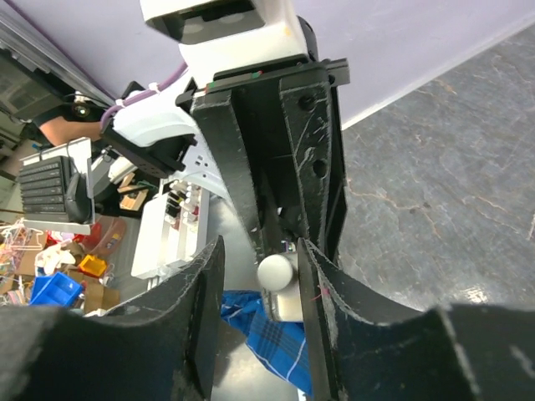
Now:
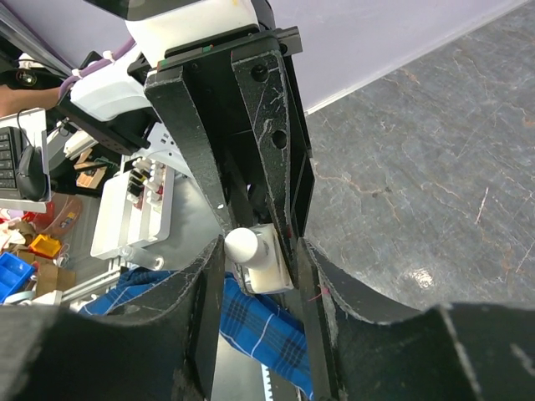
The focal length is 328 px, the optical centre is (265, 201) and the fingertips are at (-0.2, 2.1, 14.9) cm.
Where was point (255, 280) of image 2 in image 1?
[283, 307]
